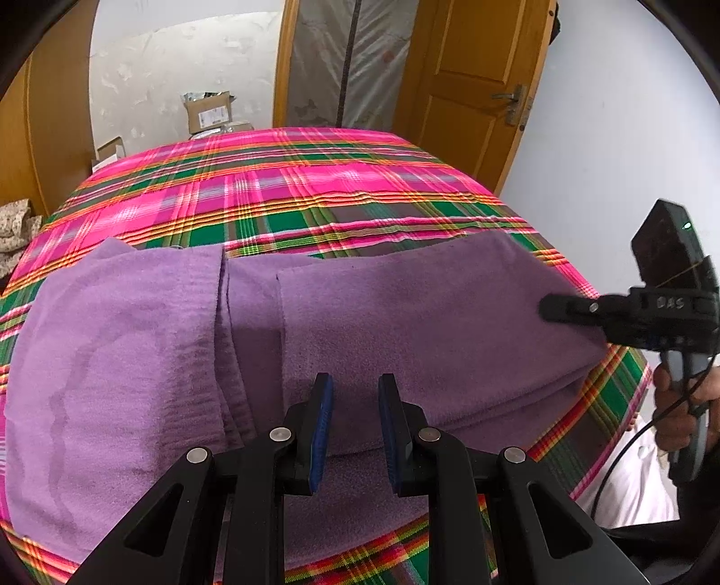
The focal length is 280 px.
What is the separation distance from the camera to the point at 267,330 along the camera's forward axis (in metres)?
0.138

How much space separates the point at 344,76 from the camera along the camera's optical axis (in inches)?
49.01

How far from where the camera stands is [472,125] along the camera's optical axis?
0.965 m

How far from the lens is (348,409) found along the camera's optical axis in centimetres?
12.1

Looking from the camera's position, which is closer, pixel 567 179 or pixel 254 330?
pixel 254 330

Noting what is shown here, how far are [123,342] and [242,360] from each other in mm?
68

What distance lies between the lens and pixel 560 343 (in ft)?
0.485

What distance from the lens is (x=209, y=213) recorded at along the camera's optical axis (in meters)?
0.246

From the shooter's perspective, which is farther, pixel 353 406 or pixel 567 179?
pixel 567 179

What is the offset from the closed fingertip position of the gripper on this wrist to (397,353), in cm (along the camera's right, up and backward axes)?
(2.0, 1.2, -1.1)

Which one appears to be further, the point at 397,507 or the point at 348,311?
the point at 348,311

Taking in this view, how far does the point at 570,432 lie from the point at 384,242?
8.68 inches

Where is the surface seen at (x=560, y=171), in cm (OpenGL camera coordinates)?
(78.4, 53.4, -76.0)

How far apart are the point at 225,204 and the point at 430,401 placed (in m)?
0.273

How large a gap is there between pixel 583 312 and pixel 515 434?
9.3 cm

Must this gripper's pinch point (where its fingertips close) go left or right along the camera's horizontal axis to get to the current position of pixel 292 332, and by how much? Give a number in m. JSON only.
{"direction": "left", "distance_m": 0.033}

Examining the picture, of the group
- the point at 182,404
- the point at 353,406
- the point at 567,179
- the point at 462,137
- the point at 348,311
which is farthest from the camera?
the point at 462,137

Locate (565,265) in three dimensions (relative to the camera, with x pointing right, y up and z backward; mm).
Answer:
(280, 59, -294)

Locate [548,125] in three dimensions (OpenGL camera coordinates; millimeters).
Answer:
(745, 720, -710)

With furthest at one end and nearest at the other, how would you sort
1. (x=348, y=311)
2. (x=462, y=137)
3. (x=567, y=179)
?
(x=462, y=137), (x=567, y=179), (x=348, y=311)

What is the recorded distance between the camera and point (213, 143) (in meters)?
0.430

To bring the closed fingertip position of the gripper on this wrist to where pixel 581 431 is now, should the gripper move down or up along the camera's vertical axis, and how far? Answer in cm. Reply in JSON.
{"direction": "down", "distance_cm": 5.3}

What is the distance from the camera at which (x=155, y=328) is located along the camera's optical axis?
4.47 inches

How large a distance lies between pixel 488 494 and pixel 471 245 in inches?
7.50

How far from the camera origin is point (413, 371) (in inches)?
5.37

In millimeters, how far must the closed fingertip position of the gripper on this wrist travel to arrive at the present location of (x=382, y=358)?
18

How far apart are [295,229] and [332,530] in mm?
228
